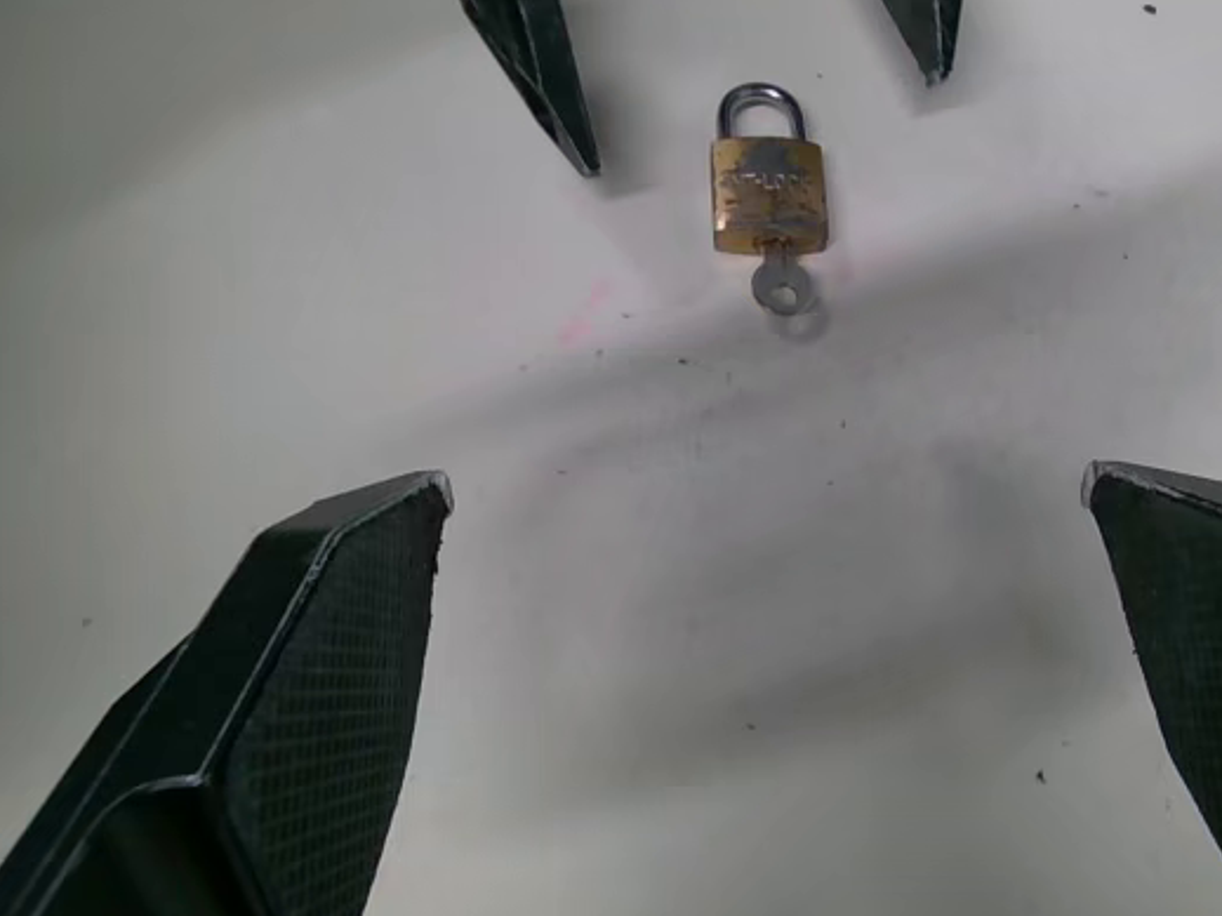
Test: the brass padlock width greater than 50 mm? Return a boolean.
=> False
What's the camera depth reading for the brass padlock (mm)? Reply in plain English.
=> The photo places the brass padlock at a depth of 186 mm.
